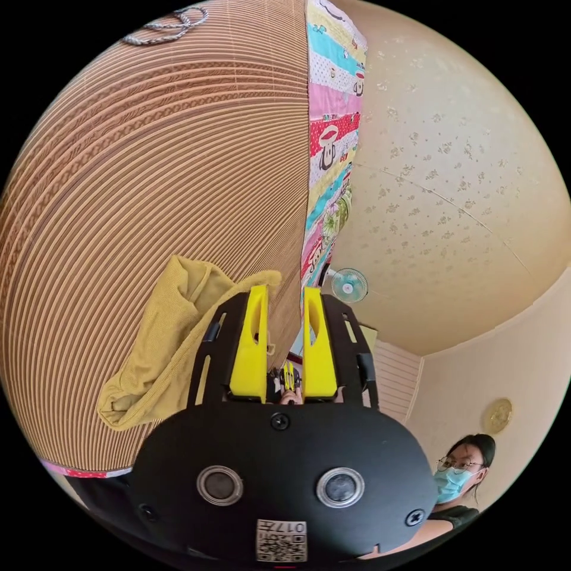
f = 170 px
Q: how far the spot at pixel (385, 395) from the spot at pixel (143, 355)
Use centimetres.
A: About 356.7 cm.
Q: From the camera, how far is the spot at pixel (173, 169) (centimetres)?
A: About 13.0 cm.
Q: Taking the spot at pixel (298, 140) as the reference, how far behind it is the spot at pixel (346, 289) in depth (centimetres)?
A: About 131.9 cm.
